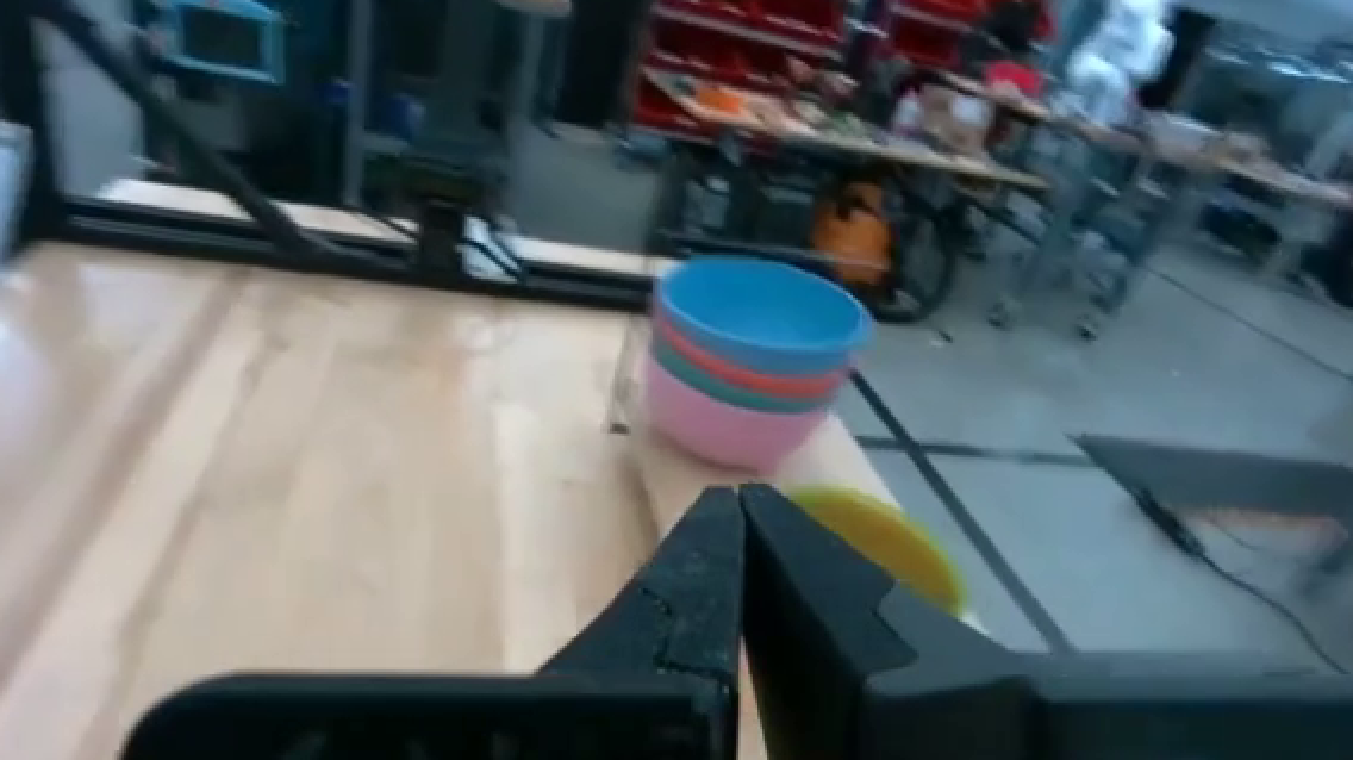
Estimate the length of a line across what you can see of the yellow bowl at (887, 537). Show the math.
Actual span ≈ 9.8 cm
Opposite edges: (818, 486), (965, 595)
Apparent span = √((965 - 818)² + (595 - 486)²) = 183 px
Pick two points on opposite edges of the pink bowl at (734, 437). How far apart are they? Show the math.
Actual span ≈ 11.2 cm
Opposite edges: (645, 399), (799, 443)
Apparent span = √((799 - 645)² + (443 - 399)²) = 160 px
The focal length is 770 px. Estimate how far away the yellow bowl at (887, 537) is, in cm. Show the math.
Depth = focal length × actual span / apparent span = 770 × 9.8 / 183 = 41.2 cm
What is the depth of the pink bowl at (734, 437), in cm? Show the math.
Depth = focal length × actual span / apparent span = 770 × 11.2 / 160 = 53.9 cm
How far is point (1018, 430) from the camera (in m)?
2.792
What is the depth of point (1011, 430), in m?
2.779
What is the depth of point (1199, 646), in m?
1.935
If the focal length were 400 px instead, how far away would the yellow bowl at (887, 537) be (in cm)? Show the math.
Depth = focal length × actual span / apparent span = 400 × 9.8 / 183 = 21.4 cm
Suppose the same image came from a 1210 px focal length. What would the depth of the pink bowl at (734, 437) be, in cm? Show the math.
Depth = focal length × actual span / apparent span = 1210 × 11.2 / 160 = 84.7 cm
